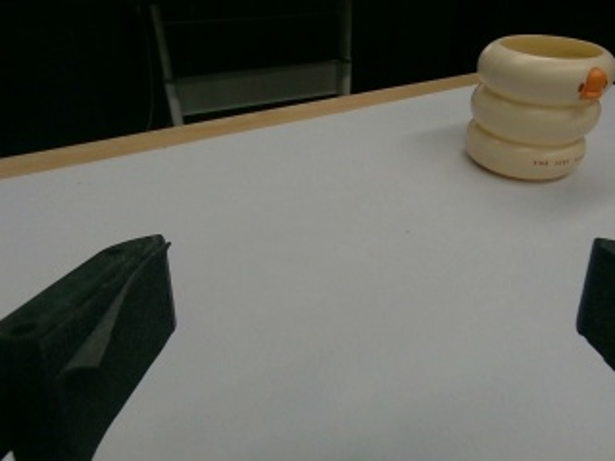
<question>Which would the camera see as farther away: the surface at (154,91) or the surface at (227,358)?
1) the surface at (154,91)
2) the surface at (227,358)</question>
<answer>1)</answer>
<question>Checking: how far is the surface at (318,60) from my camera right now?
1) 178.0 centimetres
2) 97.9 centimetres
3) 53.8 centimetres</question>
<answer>1)</answer>
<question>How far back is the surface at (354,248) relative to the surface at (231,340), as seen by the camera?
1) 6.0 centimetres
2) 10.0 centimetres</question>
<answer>1)</answer>
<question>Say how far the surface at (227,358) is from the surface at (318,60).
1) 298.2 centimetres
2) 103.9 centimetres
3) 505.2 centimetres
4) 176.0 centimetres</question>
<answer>4)</answer>
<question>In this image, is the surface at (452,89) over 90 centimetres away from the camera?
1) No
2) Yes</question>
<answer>1)</answer>
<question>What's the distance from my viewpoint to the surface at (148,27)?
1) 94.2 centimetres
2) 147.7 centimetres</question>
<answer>2)</answer>
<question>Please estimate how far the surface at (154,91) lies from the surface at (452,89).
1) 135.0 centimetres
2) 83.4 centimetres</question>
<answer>1)</answer>
